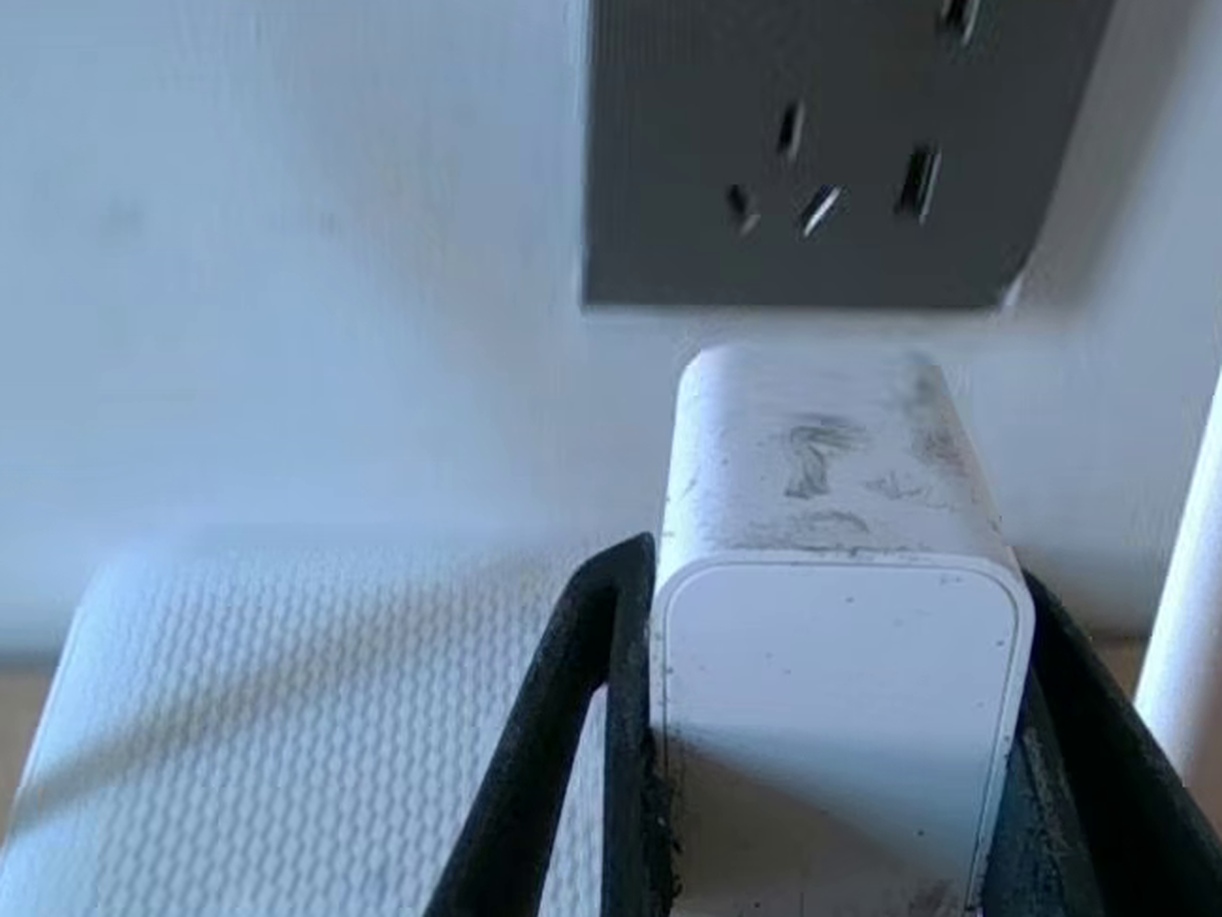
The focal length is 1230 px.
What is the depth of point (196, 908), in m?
0.235
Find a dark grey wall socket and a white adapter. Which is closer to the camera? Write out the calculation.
Dark grey wall socket: at (842, 125), depth: about 22.3 cm
White adapter: at (835, 697), depth: about 10.0 cm
Comparison: 10.0 < 22.3
Answer: white adapter
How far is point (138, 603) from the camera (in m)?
0.279
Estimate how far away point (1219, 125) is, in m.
0.239
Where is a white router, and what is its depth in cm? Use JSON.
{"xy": [247, 791], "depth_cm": 25.1}
